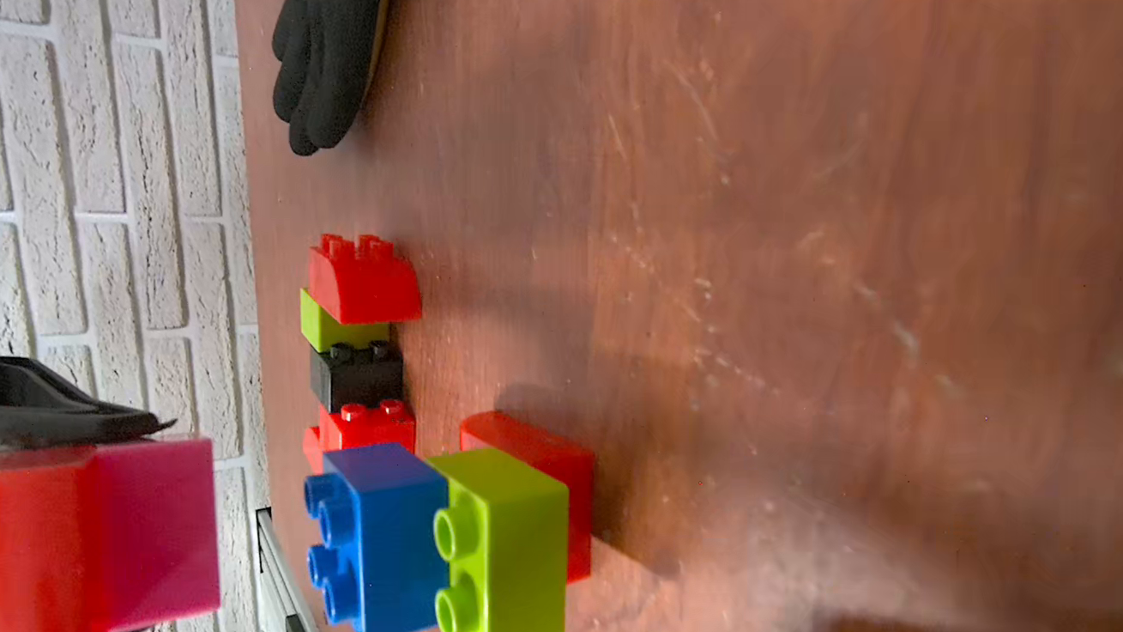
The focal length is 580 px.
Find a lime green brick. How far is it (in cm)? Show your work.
Position in the image: (502, 524)
Edges: (442, 557), (565, 551)
Size in pixels = √((565 − 442)² + (557 − 551)²) = 123 px
Real size ≈ 2.5 cm
Depth = focal length × real size ÷ size in pixels = 580 × 2.5 ÷ 123 = 11.8 cm
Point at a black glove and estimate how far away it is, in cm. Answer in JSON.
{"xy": [330, 27], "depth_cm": 20.7}
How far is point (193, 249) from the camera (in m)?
0.626
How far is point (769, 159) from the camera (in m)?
0.090
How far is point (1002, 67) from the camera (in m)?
0.065
